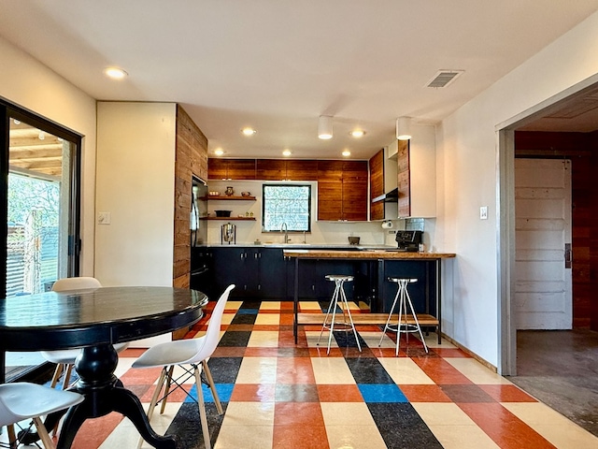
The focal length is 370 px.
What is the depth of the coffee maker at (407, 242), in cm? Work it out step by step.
Edges: (395, 240), (422, 240)
Actual size ~ 34.1 cm
Size in pixels = 422 - 395 = 27 px
Depth = focal length * actual size / size in pixels = 370 * 34.1 / 27 = 467.3 cm
